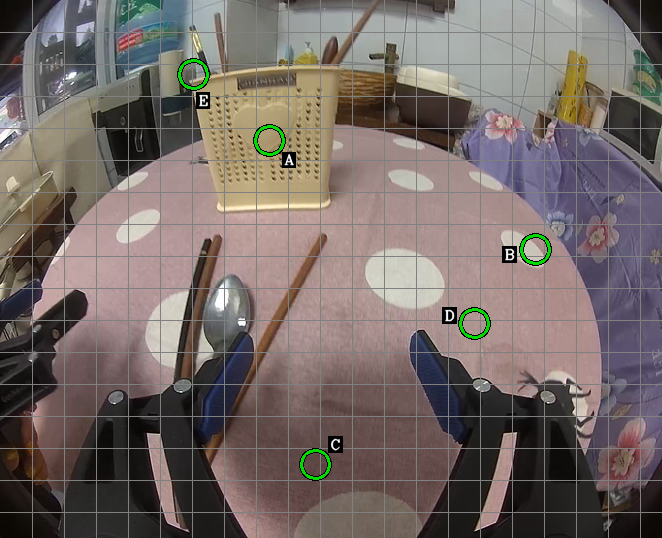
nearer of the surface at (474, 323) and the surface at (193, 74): The surface at (474, 323).
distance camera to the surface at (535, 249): 25.6 cm.
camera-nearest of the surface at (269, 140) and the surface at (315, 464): The surface at (315, 464).
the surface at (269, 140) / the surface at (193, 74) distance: 90.2 cm.
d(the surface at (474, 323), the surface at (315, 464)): 15.7 cm.
